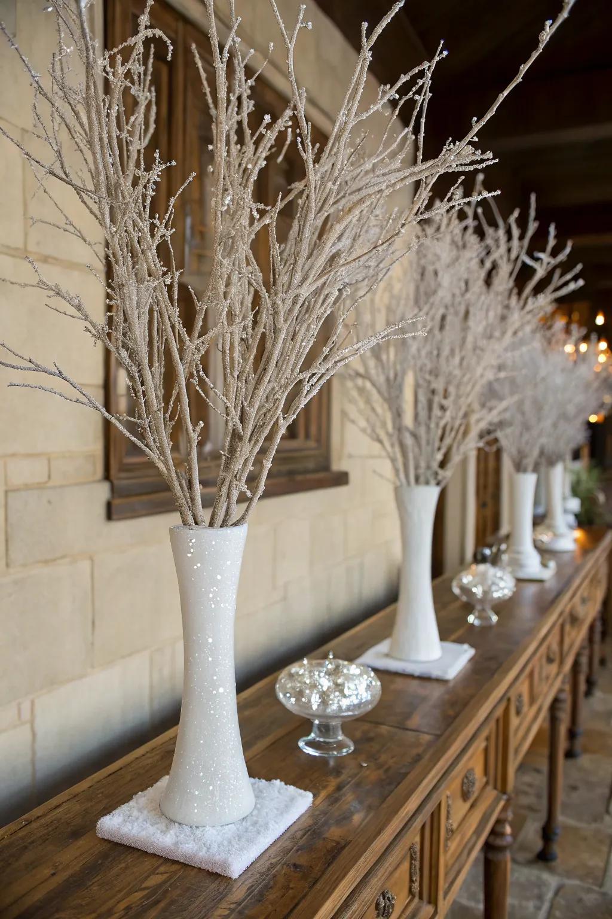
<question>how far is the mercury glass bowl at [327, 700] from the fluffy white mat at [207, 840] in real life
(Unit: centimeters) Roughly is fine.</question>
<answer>37 centimeters</answer>
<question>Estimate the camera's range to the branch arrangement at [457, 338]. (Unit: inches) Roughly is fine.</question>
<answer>89 inches</answer>
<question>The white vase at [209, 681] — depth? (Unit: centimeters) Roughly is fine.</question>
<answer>155 centimeters</answer>
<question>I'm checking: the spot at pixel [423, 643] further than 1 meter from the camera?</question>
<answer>Yes</answer>
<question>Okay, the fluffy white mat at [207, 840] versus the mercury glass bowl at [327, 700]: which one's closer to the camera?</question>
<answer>The fluffy white mat</answer>
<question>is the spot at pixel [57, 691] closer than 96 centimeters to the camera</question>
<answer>No</answer>
